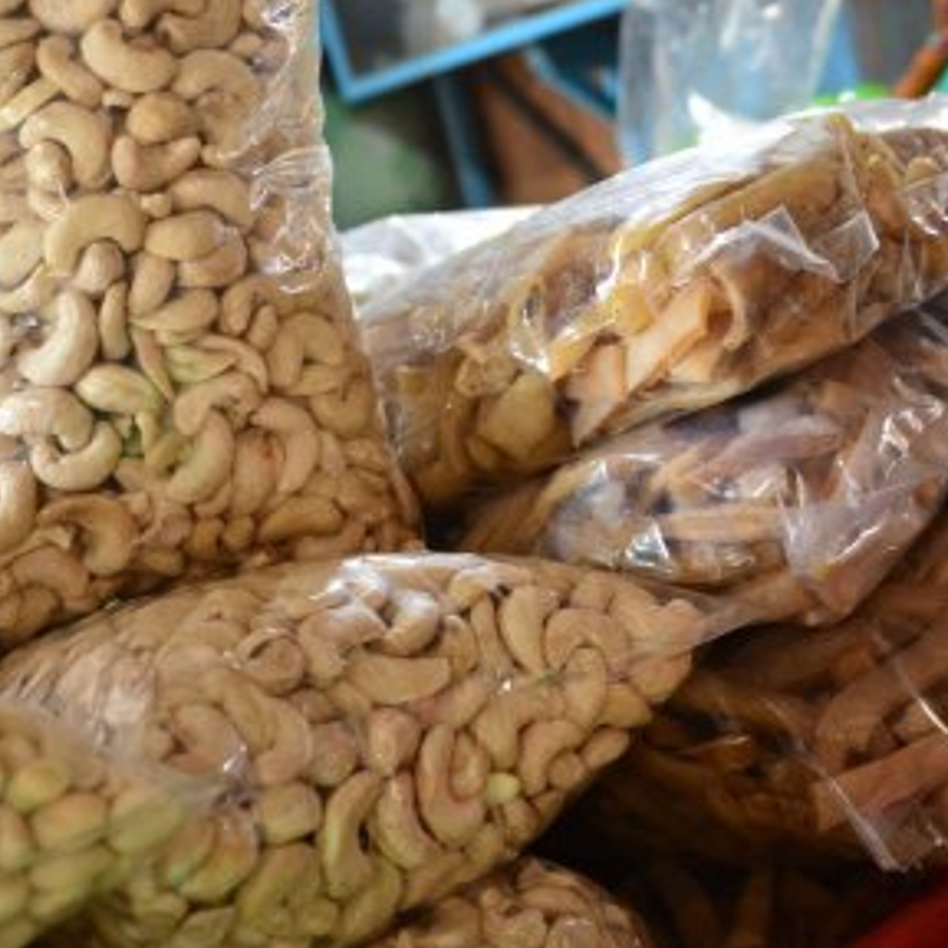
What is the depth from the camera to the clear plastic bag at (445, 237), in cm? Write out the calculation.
Edges: (352, 298), (537, 205)
True size across the line of sight ≈ 15.1 cm
Size in the image = √((537 − 352)² + (298 − 205)²) = 207 px
Focal length ≈ 1820 px
Distance from the camera = focal length × true size / size in the image = 1820 × 15.1 / 207 = 132.8 cm
